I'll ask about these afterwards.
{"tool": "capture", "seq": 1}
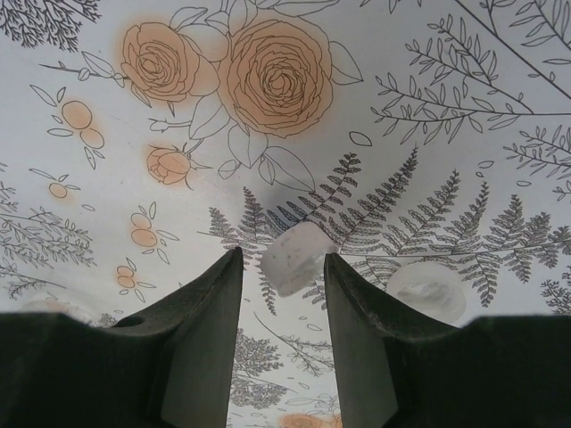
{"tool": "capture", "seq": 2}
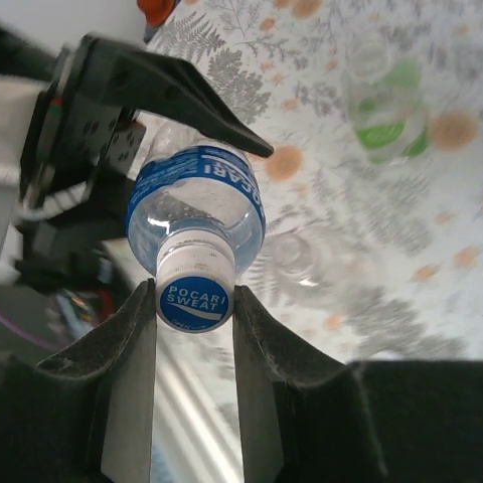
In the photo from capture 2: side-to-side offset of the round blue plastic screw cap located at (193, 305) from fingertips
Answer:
Left by 0.1 cm.
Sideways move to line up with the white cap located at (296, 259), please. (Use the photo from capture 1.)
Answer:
Right by 0.5 cm.
